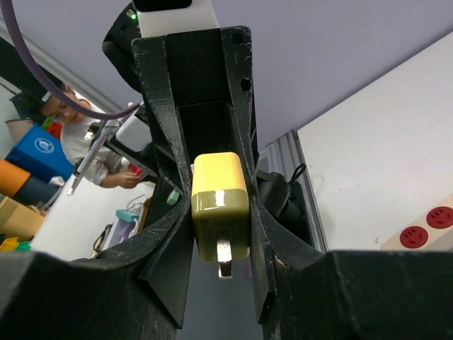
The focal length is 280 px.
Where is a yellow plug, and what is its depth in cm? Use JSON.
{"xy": [221, 209], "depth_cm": 12.2}
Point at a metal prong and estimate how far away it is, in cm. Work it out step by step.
Pixel: (224, 246)
Opposite edges: (223, 233), (225, 278)
Apparent size = √((225 − 223)² + (278 − 233)²) = 45 px
True size ≈ 2.2 cm
Depth = focal length × true size / apparent size = 280 × 2.2 / 45 = 13.7 cm
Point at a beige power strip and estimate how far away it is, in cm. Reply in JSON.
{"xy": [429, 233], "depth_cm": 38.1}
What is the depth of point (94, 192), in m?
2.091
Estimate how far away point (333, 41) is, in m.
0.629
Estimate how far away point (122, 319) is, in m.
0.062
